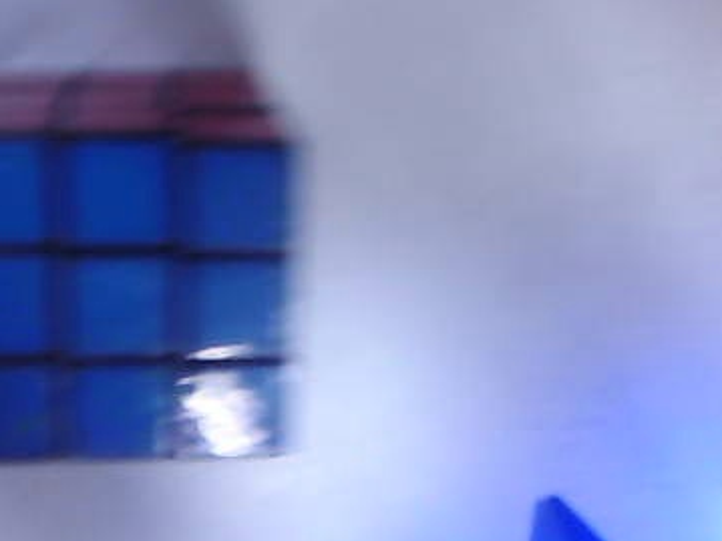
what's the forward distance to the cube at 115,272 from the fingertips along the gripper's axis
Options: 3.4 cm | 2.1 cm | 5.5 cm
5.5 cm
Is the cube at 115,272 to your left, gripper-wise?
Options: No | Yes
Yes
